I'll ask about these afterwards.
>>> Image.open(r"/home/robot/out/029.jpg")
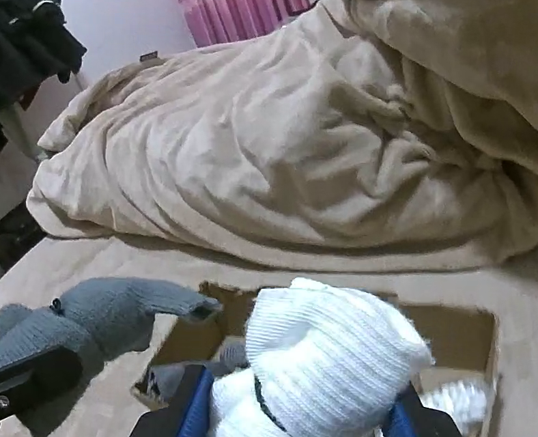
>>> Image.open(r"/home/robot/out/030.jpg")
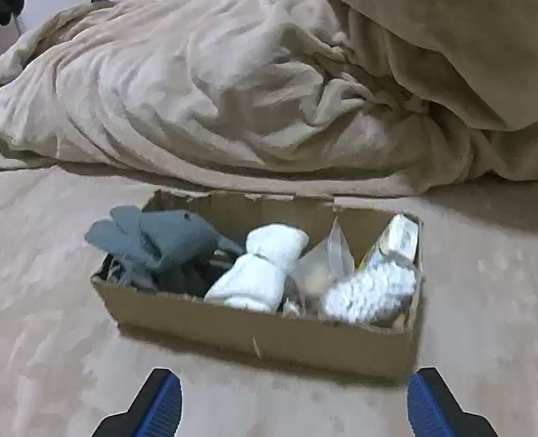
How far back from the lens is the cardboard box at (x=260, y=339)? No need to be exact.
I'd say 30 centimetres.

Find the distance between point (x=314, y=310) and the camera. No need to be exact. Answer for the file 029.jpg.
I'd estimate 10 centimetres.

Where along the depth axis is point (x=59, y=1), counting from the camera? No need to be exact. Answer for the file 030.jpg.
Roughly 216 centimetres.

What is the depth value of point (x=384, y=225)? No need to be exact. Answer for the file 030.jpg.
It's 35 centimetres away.

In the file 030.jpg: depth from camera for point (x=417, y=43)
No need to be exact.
Around 36 centimetres.

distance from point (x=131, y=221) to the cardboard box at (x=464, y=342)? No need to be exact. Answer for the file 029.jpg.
Around 50 centimetres.

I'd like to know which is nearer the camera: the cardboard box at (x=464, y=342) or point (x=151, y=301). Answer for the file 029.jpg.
point (x=151, y=301)

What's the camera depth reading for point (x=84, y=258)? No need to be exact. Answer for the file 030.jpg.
Estimated at 46 centimetres.

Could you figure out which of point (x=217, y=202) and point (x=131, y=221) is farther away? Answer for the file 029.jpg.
Point (x=131, y=221).

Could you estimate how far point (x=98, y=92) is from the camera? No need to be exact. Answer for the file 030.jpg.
About 58 centimetres from the camera.

